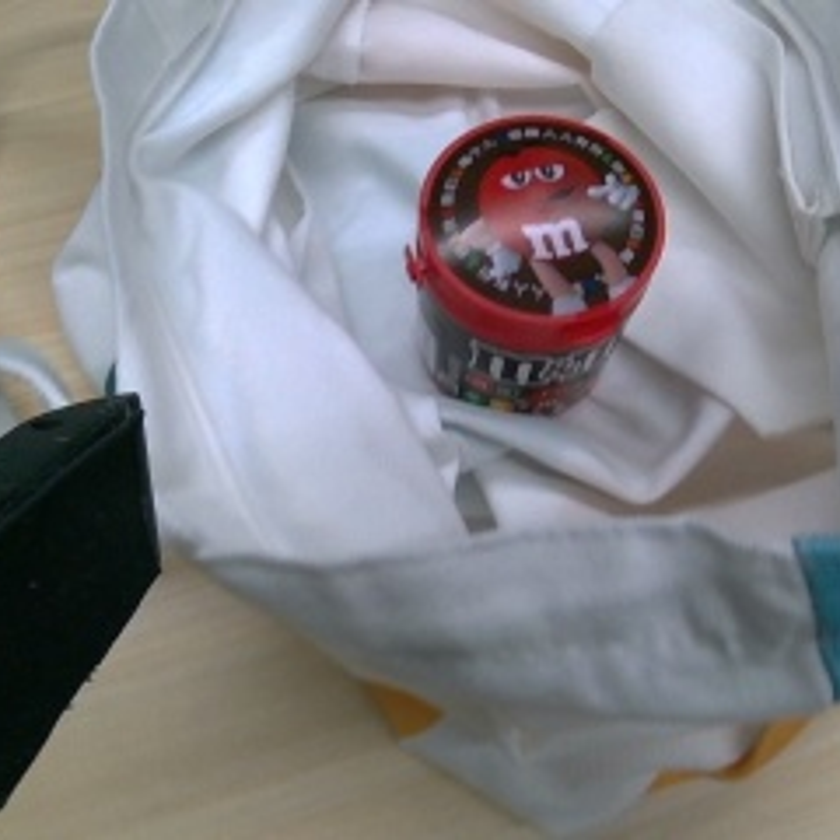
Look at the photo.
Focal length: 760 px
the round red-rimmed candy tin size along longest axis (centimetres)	8.1
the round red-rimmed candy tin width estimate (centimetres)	5.7
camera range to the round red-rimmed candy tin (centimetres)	18.7
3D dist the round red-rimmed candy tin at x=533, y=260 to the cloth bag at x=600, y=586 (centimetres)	8.5
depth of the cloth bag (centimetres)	13.9
